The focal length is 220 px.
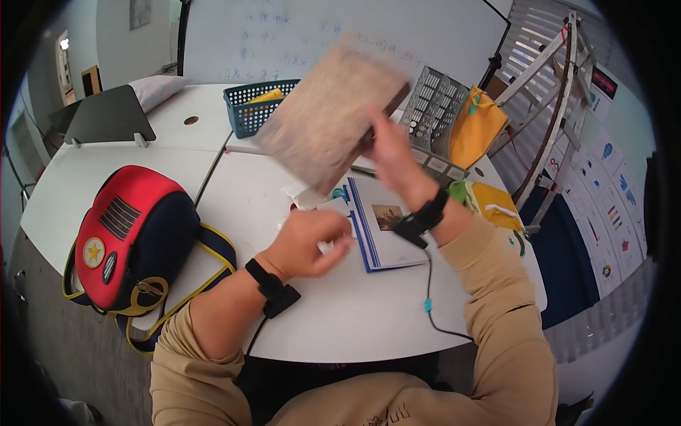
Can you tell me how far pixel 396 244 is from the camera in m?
0.47

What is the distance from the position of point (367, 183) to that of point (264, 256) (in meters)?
0.33

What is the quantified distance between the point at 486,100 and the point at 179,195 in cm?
84.8

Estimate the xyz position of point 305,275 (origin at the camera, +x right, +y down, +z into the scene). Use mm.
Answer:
(-35, 100, 309)

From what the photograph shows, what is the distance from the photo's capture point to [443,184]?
644 millimetres

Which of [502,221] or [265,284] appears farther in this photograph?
[502,221]

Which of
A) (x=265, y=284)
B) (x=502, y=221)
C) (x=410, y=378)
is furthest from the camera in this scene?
(x=502, y=221)

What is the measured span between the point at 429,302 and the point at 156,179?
0.61 metres

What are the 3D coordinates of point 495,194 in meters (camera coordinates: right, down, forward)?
(0.502, -0.039, 0.517)

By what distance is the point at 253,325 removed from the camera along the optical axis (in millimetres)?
302

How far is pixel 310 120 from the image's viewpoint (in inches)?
13.84

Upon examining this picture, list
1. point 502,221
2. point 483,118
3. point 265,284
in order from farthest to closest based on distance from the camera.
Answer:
point 483,118 > point 502,221 > point 265,284

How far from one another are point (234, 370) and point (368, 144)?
44.3cm

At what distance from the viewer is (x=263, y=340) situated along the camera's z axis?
1.020 ft

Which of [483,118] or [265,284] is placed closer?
[265,284]

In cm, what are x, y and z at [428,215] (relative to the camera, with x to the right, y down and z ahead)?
(15.3, 1.2, 31.4)

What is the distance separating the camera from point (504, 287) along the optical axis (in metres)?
0.23

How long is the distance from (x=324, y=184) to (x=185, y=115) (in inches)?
28.00

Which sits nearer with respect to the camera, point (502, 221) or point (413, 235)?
point (413, 235)

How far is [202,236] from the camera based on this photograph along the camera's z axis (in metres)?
0.39

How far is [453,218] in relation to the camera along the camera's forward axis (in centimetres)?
29.3

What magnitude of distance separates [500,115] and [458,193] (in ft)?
0.91

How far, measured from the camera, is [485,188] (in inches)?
20.94
